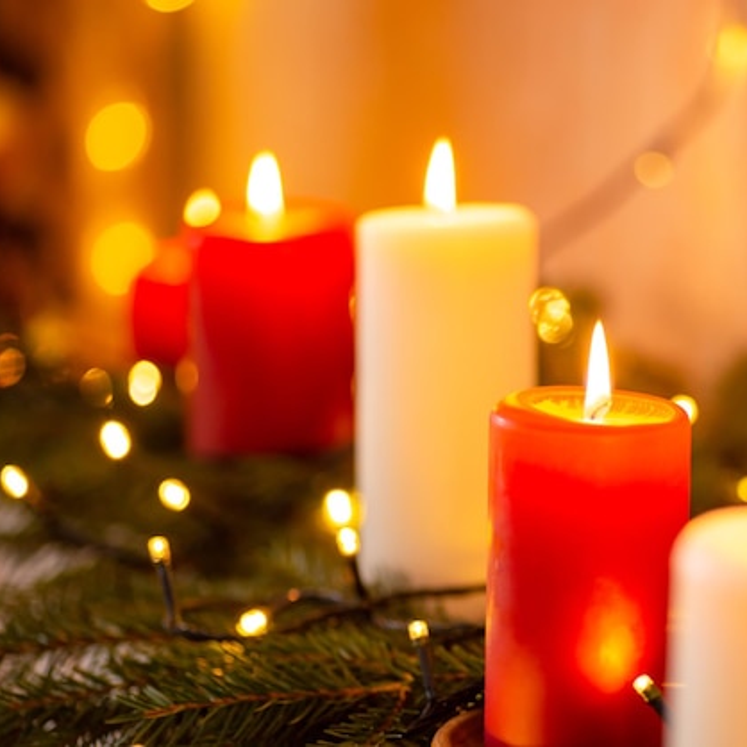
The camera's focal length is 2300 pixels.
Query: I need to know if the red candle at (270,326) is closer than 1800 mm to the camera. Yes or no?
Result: Yes
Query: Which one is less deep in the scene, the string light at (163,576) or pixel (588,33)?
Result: The string light at (163,576)
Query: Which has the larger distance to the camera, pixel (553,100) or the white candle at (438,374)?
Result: Pixel (553,100)
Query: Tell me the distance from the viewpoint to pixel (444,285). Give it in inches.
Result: Around 30.8 in
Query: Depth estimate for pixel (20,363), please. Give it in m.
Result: Around 1.136 m
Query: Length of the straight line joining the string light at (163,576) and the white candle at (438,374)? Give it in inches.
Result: Around 4.6 in
